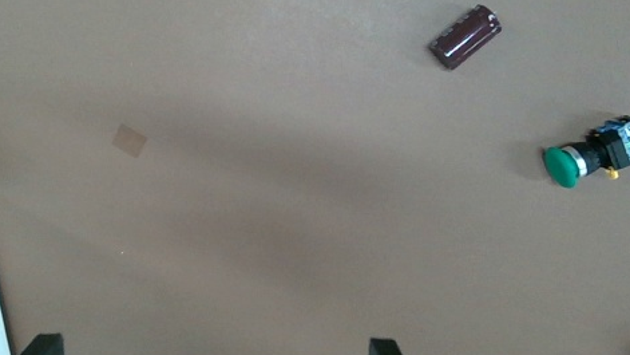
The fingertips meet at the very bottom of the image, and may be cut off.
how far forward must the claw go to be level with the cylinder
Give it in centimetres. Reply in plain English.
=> The fingertips would draw even with the cylinder after a forward move of 27.9 cm.
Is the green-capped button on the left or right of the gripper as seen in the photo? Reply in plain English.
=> The green-capped button lies to the gripper's right.
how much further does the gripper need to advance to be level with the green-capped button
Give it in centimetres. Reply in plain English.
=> The approach-axis offset between the TCP and the green-capped button is 27.3 cm.
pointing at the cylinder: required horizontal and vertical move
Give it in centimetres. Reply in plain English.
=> The alignment correction needed for the cylinder in the end effector's frame is 19.0 cm to the right and 12.9 cm up.
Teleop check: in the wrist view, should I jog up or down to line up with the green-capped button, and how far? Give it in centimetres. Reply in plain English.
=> The gripper-frame vertical offset from the gripper line to the green-capped button comes out to 3.5 cm up.
